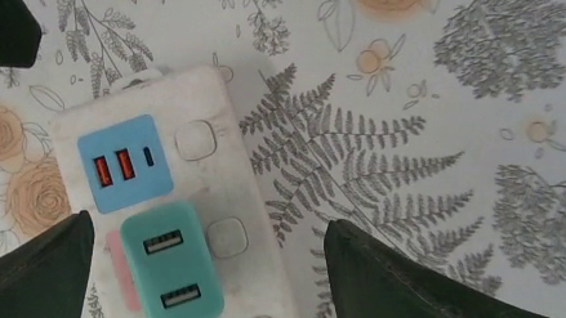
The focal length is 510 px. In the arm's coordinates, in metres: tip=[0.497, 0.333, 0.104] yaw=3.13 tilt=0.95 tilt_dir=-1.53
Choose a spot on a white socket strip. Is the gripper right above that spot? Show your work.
White socket strip: at (201, 183)
Going straight down, the gripper lands at: (220, 221)
Gap right in the image: about -0.007 m
Gap up in the image: about 0.016 m
Image right, in the arm's axes = (cos(yaw), sin(yaw)) = (cos(3.13), sin(3.13)) = (-1.000, 0.012)
Image up, in the arm's axes = (-sin(yaw), cos(yaw)) = (-0.012, -1.000)
Move = gap right * image right + gap up * image up = -0.007 * (-1.000, 0.012) + 0.016 * (-0.012, -1.000) = (0.007, -0.016) m
New position = tip + move = (0.497, 0.333) + (0.007, -0.016) = (0.504, 0.317) m
Length of the move = sqrt(0.007^2 + (-0.016)^2) = 0.017 m
Lined up (within 0.02 m)? 0.017 < 0.02, so yes
